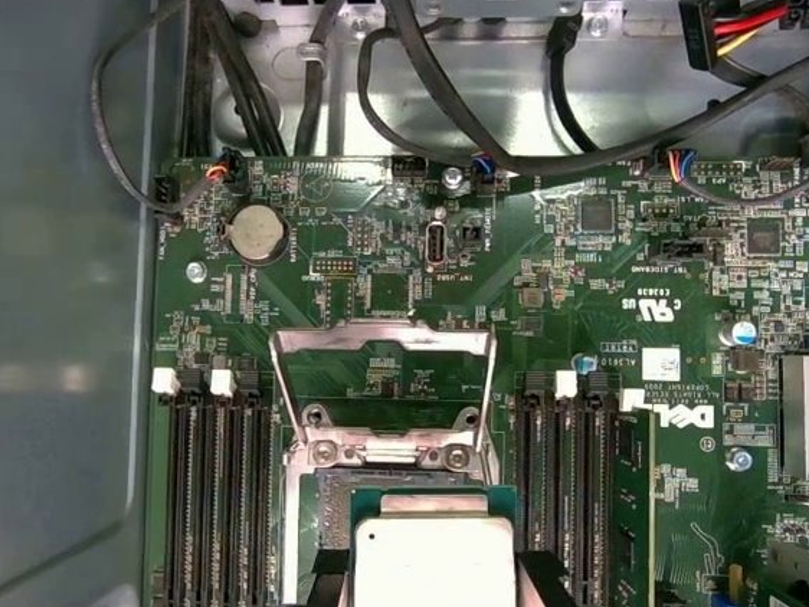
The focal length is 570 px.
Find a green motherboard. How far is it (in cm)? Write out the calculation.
Pixel: (622, 317)
Edges: (157, 392), (781, 400)
Apparent size = sqrt((781 - 157)^2 + (400 - 392)^2) = 624 px
Actual size ≈ 21.6 cm
Distance from the camera = focal length * actual size / apparent size = 570 * 21.6 / 624 = 19.7 cm
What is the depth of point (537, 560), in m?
0.139
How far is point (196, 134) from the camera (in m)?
0.231
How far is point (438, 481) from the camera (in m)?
0.198
